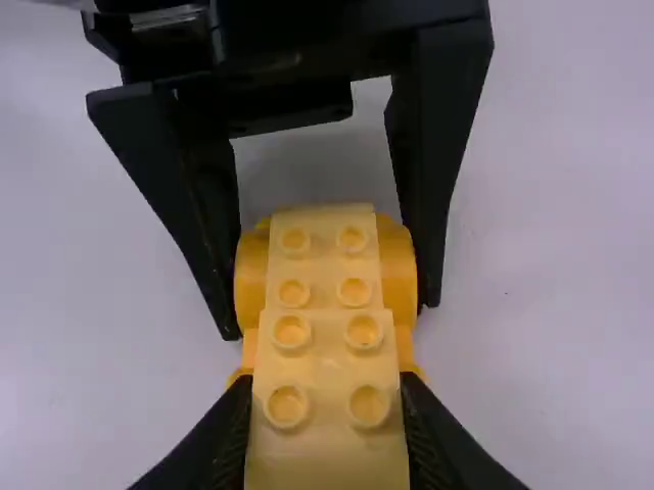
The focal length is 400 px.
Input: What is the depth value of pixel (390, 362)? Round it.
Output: 9cm
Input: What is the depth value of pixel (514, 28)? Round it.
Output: 22cm
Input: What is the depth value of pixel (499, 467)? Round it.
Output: 6cm
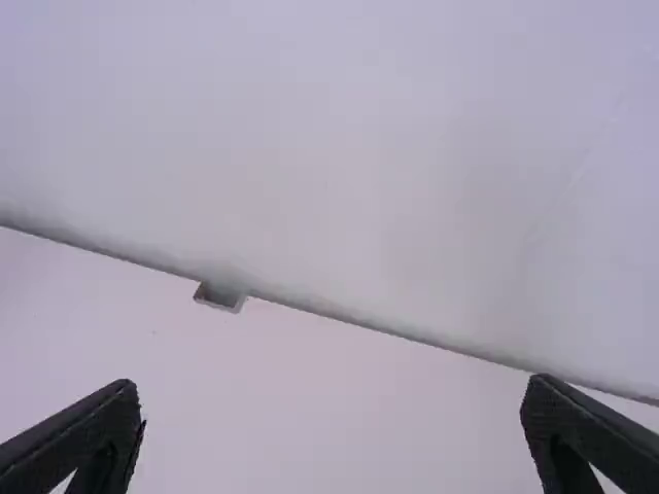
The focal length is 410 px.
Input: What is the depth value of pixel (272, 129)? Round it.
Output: 37cm
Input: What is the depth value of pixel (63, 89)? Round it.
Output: 40cm
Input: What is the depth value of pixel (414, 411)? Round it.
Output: 46cm
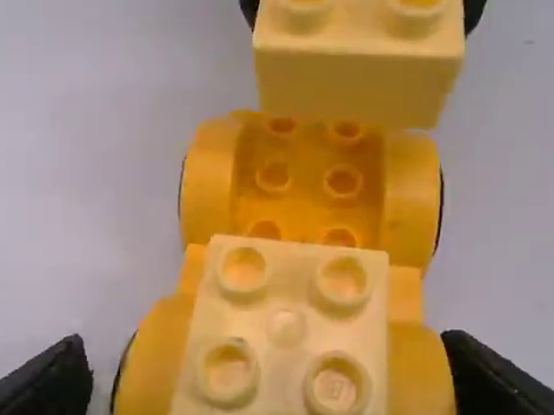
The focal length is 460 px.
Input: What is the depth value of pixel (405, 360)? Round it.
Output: 8cm
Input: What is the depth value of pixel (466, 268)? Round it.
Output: 12cm
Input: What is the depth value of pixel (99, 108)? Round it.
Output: 15cm
